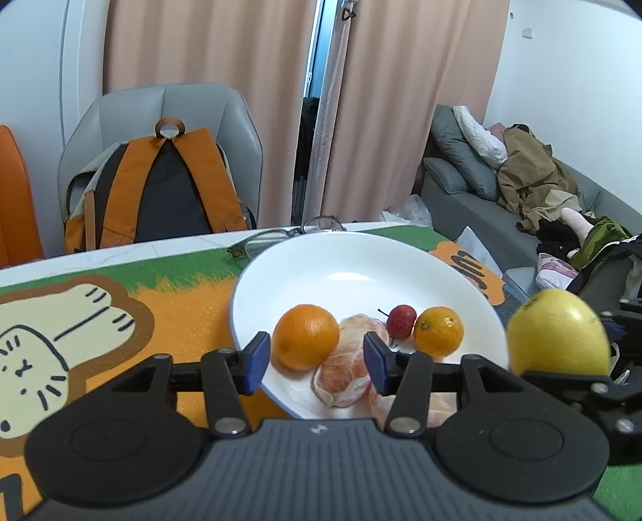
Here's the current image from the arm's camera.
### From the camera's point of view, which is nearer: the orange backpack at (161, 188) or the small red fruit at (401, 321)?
the small red fruit

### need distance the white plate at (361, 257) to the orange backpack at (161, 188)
about 0.394 meters

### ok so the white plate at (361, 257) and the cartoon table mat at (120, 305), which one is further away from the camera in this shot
the white plate

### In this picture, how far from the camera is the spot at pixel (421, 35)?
about 1.231 meters

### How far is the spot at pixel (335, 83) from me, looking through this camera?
about 1.233 meters

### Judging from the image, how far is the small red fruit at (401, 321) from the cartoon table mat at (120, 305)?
about 0.230 meters

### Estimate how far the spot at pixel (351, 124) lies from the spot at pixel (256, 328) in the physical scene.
about 1.484 meters

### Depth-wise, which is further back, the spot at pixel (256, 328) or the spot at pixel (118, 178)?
the spot at pixel (118, 178)

